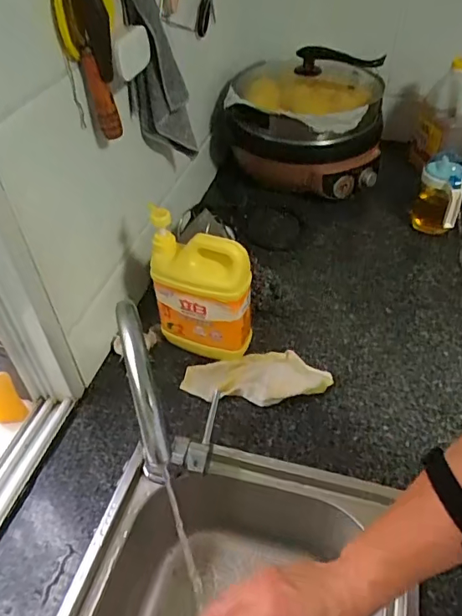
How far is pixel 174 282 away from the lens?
2.352ft

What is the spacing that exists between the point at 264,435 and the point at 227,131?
27.99 inches

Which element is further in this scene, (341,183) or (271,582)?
(341,183)

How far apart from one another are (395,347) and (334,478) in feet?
0.927

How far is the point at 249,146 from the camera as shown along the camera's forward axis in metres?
1.119

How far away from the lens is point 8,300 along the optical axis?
639mm

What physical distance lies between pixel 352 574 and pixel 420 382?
17.21 inches

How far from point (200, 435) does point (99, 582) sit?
0.730 feet

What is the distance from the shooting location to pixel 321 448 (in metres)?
0.698

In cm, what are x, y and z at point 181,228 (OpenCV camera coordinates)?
(-9.3, -14.8, 92.6)

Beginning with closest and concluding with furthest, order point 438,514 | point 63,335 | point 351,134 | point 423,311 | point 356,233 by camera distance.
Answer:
point 438,514, point 63,335, point 423,311, point 351,134, point 356,233

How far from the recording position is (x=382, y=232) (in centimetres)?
114.6

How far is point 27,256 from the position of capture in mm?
586

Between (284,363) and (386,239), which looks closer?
(284,363)

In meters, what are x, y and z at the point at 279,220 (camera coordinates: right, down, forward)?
(0.123, -0.220, 1.246)

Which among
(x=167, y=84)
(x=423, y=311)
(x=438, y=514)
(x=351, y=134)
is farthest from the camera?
(x=351, y=134)

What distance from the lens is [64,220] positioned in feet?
3.552

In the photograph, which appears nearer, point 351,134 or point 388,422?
point 388,422

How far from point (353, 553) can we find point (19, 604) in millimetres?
393

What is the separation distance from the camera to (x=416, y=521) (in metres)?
0.409

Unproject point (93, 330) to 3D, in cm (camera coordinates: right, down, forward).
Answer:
(-26.0, 4.2, 93.2)

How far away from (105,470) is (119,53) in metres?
0.564

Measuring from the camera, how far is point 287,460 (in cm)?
68.3
